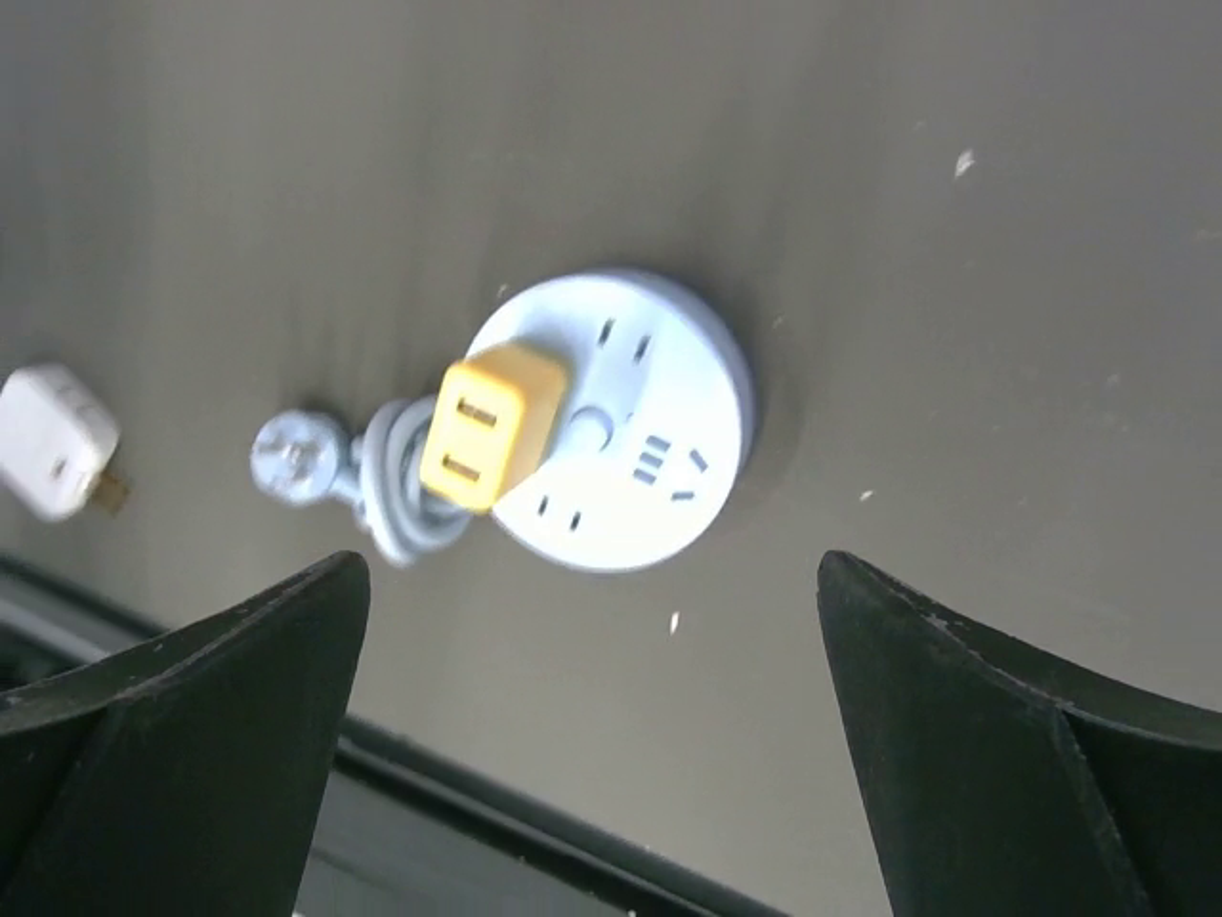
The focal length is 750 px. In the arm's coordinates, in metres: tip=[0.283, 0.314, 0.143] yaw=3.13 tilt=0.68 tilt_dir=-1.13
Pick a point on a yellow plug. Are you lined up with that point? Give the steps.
Yellow plug: at (499, 402)
Where the gripper would land if lowered straight down: (699, 450)
Error right in the picture ~ -0.047 m
Error up in the picture ~ 0.020 m
Picture right, in the arm's axes = (cos(yaw), sin(yaw)) = (cos(3.13), sin(3.13)) = (-1.000, 0.012)
Picture up, in the arm's axes = (-sin(yaw), cos(yaw)) = (-0.012, -1.000)
Move = error right * picture right + error up * picture up = -0.047 * (-1.000, 0.012) + 0.020 * (-0.012, -1.000) = (0.047, -0.021) m
Target = tip + move = (0.283, 0.314) + (0.047, -0.021) = (0.330, 0.293) m
Length of the move = sqrt(0.047**2 + (-0.021)**2) = 0.051 m
Lined up (within 0.02 m)? 0.051 >= 0.02, so no
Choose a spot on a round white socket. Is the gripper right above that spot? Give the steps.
Round white socket: at (655, 428)
Where the gripper would land if lowered straight down: (699, 450)
Error right in the picture ~ -0.015 m
Error up in the picture ~ 0.006 m
Picture right, in the arm's axes = (cos(yaw), sin(yaw)) = (cos(3.13), sin(3.13)) = (-1.000, 0.012)
Picture up, in the arm's axes = (-sin(yaw), cos(yaw)) = (-0.012, -1.000)
Move = error right * picture right + error up * picture up = -0.015 * (-1.000, 0.012) + 0.006 * (-0.012, -1.000) = (0.015, -0.006) m
Target = tip + move = (0.283, 0.314) + (0.015, -0.006) = (0.298, 0.308) m
Length of the move = sqrt(0.015**2 + (-0.006)**2) = 0.016 m
Lined up (within 0.02 m)? 0.016 < 0.02, so yes
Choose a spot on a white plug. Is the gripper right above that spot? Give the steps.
White plug: at (58, 430)
Where the gripper would land if lowered straight down: (699, 450)
Error right in the picture ~ -0.314 m
Error up in the picture ~ -0.024 m, ignoring height (the point only appears above the landing spot because of the viewpoint)
Picture right, in the arm's axes = (cos(yaw), sin(yaw)) = (cos(3.13), sin(3.13)) = (-1.000, 0.012)
Picture up, in the arm's axes = (-sin(yaw), cos(yaw)) = (-0.012, -1.000)
Move = error right * picture right + error up * picture up = -0.314 * (-1.000, 0.012) + (-0.024) * (-0.012, -1.000) = (0.314, 0.020) m
Target = tip + move = (0.283, 0.314) + (0.314, 0.020) = (0.597, 0.334) m
Length of the move = sqrt(0.314**2 + 0.020**2) = 0.315 m
Lined up (within 0.02 m)? 0.315 >= 0.02, so no
